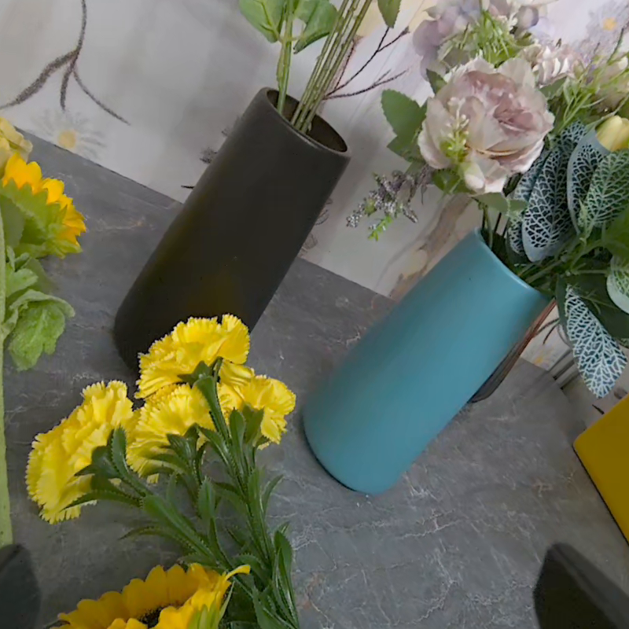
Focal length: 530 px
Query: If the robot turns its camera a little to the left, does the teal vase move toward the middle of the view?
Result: no
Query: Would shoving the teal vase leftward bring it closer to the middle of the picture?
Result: yes
